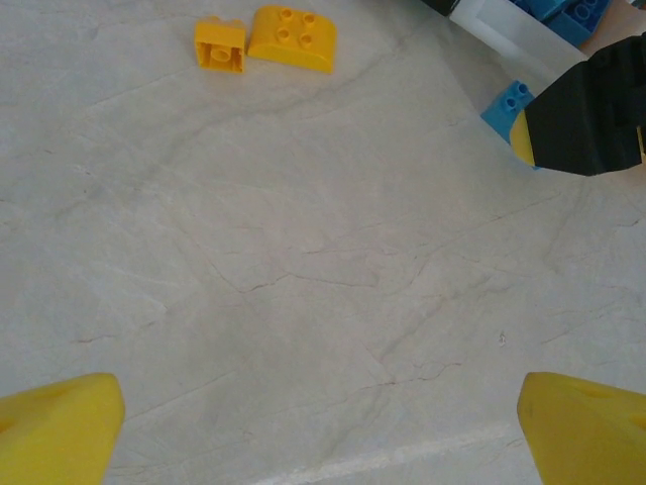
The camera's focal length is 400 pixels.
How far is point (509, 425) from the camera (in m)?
0.281
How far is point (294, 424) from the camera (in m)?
0.256
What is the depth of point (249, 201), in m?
0.272
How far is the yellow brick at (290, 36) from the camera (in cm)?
28.2
